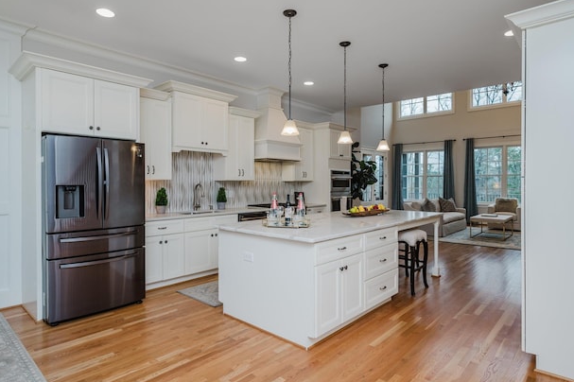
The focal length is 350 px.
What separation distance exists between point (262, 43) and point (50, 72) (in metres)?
2.10

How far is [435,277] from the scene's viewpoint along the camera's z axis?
4.65 metres

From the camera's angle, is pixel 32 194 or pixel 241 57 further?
pixel 241 57

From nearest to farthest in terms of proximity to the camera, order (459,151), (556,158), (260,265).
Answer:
(556,158) → (260,265) → (459,151)

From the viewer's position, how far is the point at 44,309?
311cm

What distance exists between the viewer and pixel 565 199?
2210mm

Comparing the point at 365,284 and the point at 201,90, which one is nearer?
the point at 365,284

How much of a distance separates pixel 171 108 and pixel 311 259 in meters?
2.84

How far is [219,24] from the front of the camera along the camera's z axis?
3447mm

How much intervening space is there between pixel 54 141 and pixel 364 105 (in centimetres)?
550

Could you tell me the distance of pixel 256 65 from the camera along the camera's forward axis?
4656mm

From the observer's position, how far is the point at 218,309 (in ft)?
11.4

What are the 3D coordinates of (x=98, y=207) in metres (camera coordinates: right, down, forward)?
(-1.77, 0.16, 3.29)

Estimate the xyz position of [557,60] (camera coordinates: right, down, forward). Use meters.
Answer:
(1.69, -0.82, 2.21)

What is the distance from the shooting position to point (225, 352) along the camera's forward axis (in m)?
2.60

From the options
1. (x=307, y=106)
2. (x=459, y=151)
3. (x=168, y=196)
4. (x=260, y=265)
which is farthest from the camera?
(x=459, y=151)

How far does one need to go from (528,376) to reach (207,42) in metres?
4.07

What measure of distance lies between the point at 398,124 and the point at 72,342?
11.2 metres

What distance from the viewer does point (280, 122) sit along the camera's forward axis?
5.73 metres

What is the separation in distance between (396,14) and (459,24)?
2.28ft

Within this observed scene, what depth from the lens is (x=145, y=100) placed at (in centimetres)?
411

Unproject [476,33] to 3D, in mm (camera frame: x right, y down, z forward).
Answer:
(1978, -1648, 3689)

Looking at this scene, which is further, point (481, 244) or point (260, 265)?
point (481, 244)
